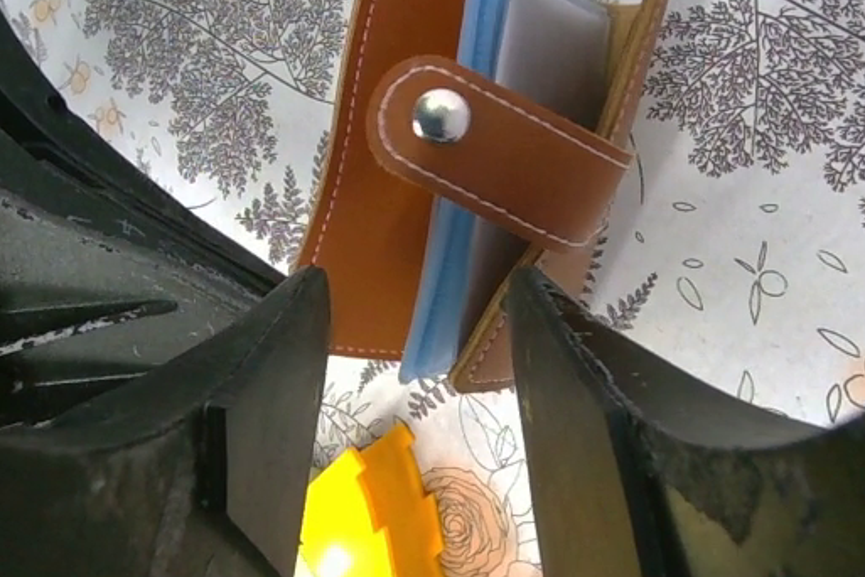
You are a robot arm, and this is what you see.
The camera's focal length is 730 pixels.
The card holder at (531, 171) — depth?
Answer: 138 millimetres.
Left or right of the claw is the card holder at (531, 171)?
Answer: Right.
